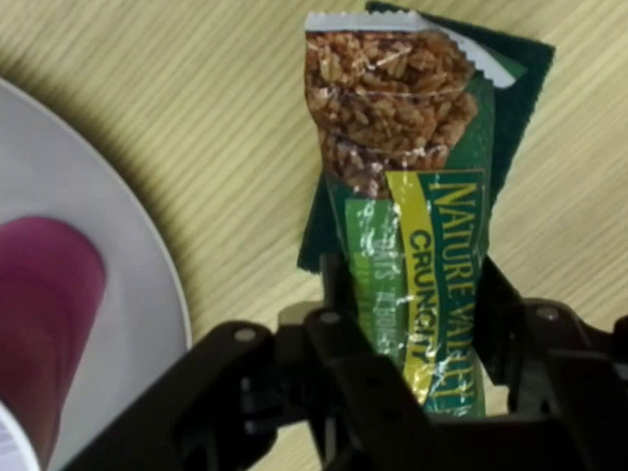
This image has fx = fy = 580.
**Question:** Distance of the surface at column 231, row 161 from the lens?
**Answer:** roughly 243 millimeters

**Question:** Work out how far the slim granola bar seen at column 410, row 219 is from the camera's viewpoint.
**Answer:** roughly 149 millimeters

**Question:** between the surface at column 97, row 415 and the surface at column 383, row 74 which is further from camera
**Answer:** the surface at column 97, row 415

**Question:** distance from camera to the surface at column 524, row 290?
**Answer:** roughly 266 millimeters

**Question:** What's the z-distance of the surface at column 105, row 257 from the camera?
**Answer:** roughly 253 millimeters

